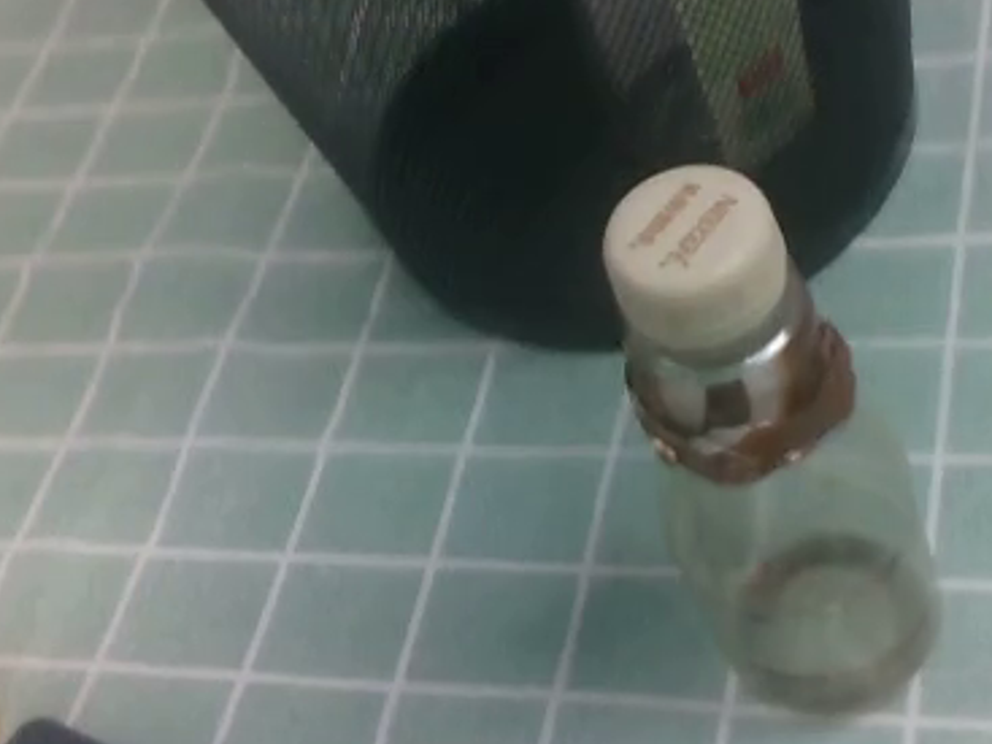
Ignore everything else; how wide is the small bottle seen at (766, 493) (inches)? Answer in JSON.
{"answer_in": 1.8}
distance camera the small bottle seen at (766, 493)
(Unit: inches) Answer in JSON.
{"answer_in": 13.2}
